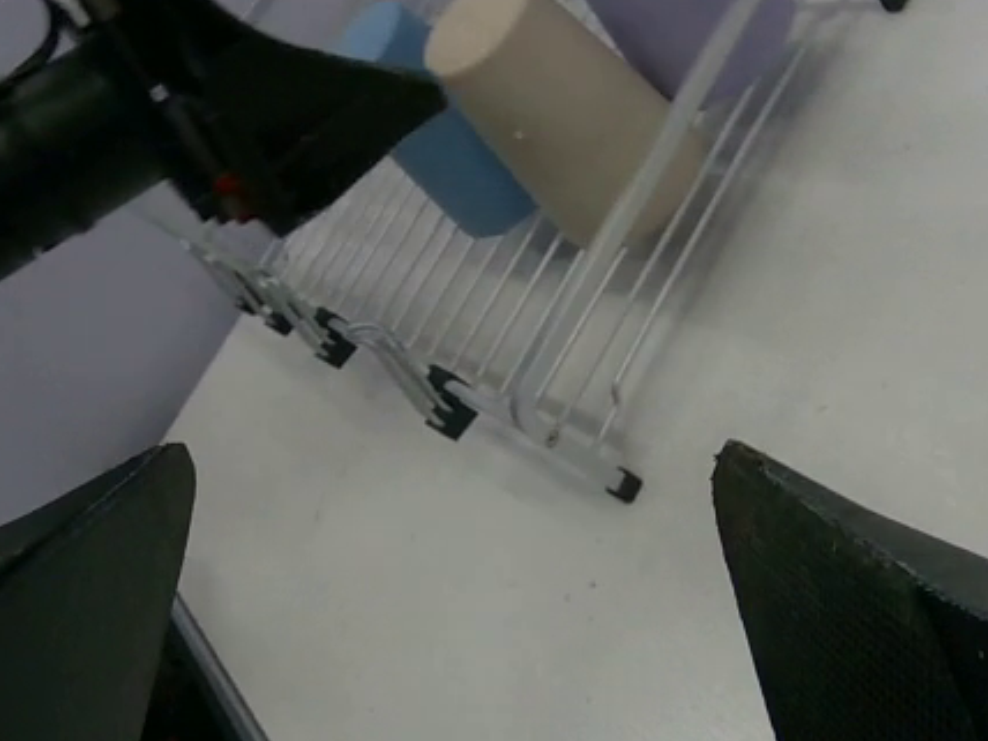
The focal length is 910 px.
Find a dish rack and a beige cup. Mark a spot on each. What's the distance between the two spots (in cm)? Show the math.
Dish rack: at (492, 298), depth ≈ 58.1 cm
Beige cup: at (559, 107), depth ≈ 39.9 cm
Gap in the image plane ≈ 8.1 cm
Depth gap = 58.1 − 39.9 = 18.2 cm
Total distance = √(gap in the image plane² + depth gap²) = √(8.1² + 18.2²) = 19.9 cm
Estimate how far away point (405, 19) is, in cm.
46.0
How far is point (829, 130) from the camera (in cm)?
46.3
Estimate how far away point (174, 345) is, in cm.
83.4
